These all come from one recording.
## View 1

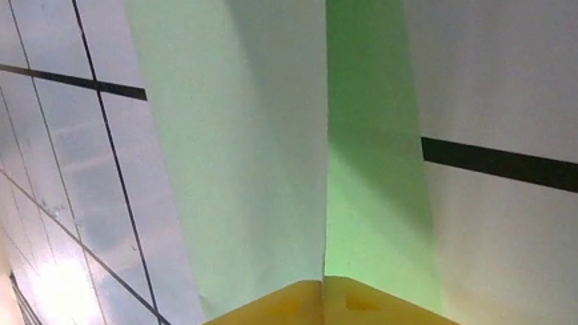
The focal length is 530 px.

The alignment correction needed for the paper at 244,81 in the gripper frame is 1.6 centimeters to the left and 2.7 centimeters up.
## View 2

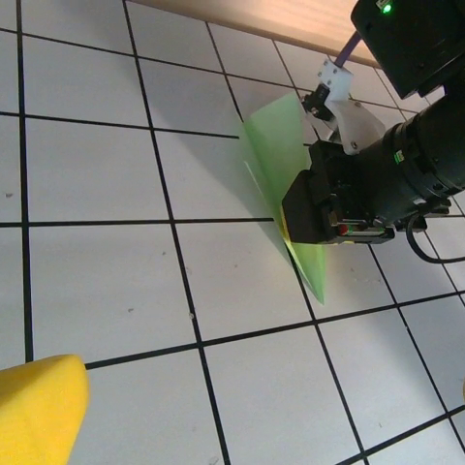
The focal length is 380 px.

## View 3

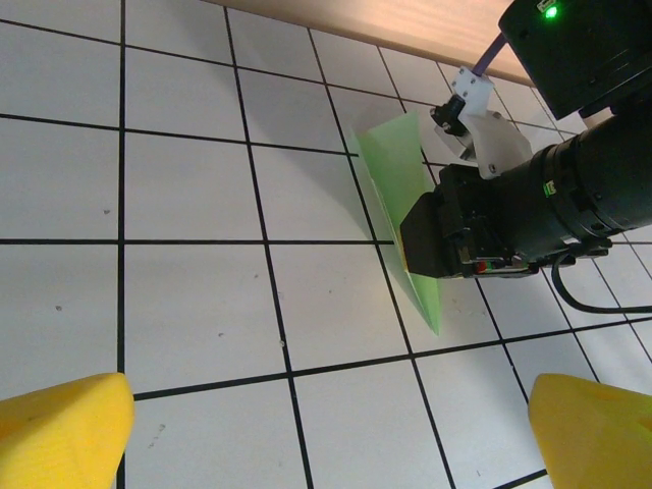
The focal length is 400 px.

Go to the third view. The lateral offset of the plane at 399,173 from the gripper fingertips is 6.7 centimeters to the right.
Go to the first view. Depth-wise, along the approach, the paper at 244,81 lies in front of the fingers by 3.8 centimeters.
